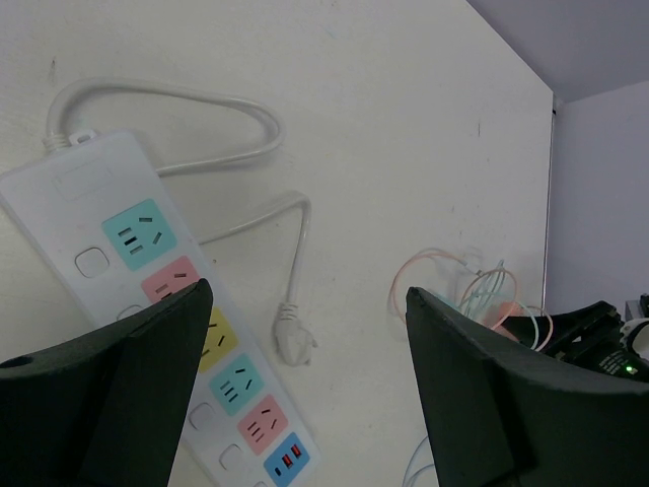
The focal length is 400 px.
The camera depth at pixel column 378, row 162 is 42.8 cm.
The distance between the camera and pixel column 24, row 287 comes out to 23.4 cm.
Of pixel column 262, row 223 and pixel column 402, row 359, the one farther from the camera is pixel column 402, row 359.
The camera depth at pixel column 340, row 103 is 39.4 cm.
Relative to the camera, pixel column 383, row 31 sits at a depth of 43.6 cm.
From where the picture was taken, pixel column 275, row 15 is about 34.7 cm away.
Taking depth into account, pixel column 340, row 103 and pixel column 24, row 287 are 30.2 cm apart.
